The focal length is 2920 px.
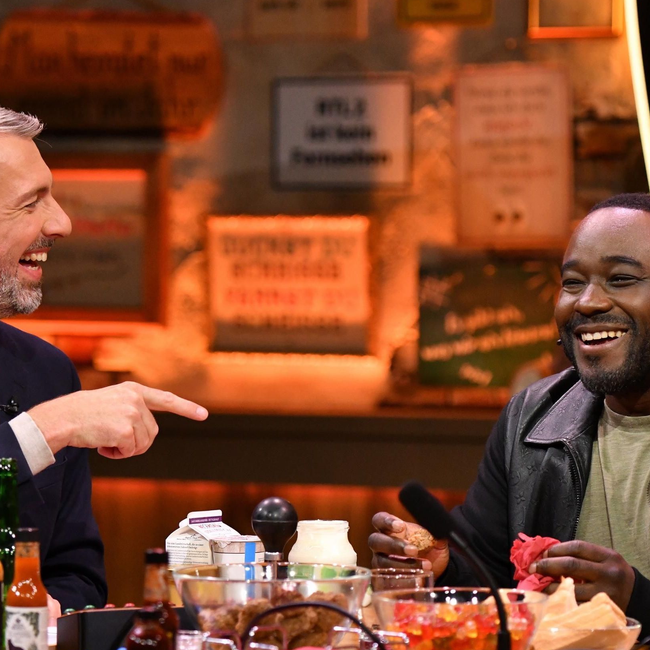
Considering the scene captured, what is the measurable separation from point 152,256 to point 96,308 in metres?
0.28

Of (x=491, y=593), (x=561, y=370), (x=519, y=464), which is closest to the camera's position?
(x=491, y=593)

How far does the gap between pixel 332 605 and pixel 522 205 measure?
5.72 m

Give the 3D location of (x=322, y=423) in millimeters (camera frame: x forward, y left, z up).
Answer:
(9319, 9, -313)

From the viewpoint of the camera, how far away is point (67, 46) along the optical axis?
32.8 feet

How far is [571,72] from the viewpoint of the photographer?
29.4ft

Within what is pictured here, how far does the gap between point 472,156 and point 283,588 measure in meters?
5.68

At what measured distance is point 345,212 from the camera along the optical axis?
943 cm

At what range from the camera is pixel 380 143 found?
9338mm

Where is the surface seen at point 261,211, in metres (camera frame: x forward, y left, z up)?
(9.60, 0.21, 0.37)

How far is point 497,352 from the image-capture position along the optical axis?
358 inches

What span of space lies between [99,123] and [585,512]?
4.64 m

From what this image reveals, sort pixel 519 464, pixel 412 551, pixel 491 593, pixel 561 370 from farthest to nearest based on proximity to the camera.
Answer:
pixel 561 370
pixel 519 464
pixel 412 551
pixel 491 593

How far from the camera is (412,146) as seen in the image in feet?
30.5

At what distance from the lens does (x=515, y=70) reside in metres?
9.07

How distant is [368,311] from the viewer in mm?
9344

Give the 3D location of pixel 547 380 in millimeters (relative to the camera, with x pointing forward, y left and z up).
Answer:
(6082, -463, -115)

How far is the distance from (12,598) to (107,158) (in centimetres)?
641

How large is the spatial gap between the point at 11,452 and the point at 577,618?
1.05 meters

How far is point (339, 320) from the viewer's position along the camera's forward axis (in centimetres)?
940

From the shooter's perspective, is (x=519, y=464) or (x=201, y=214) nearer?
(x=519, y=464)

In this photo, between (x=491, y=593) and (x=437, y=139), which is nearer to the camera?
(x=491, y=593)
